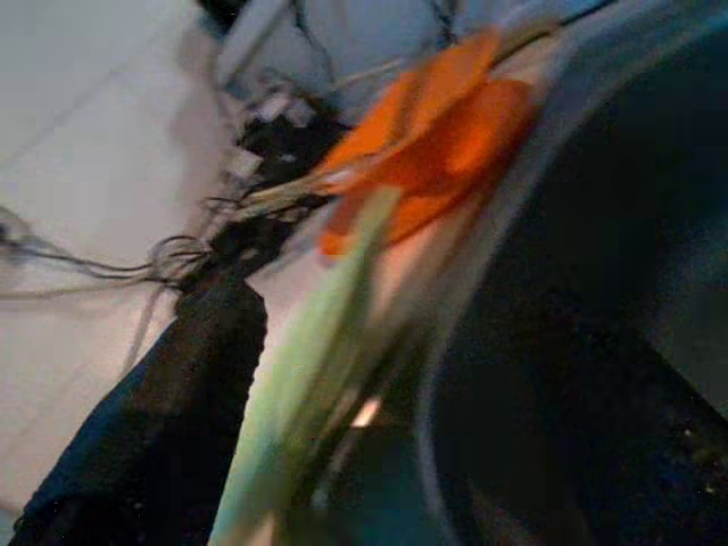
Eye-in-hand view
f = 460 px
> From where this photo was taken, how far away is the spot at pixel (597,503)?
7.0 cm.
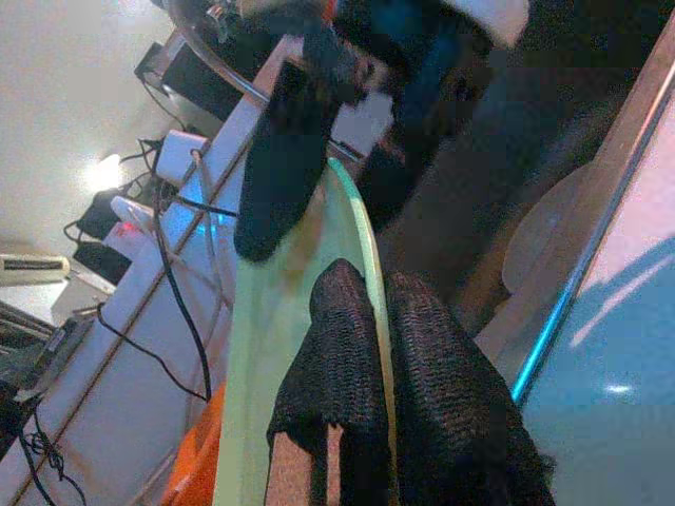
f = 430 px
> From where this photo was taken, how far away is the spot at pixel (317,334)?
7.2 cm.
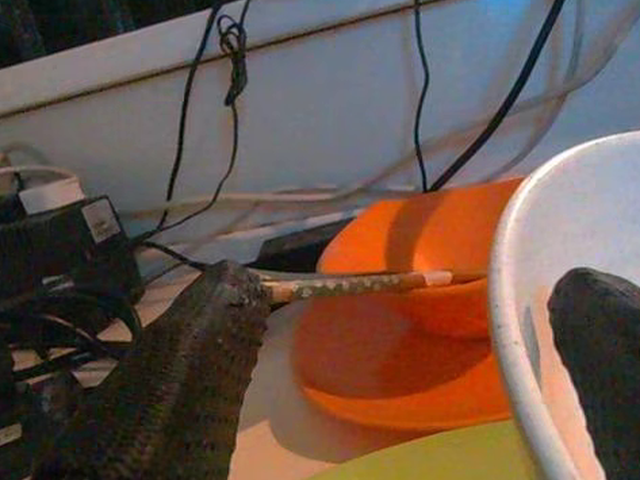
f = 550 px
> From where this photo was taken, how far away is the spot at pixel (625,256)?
13.6 cm.
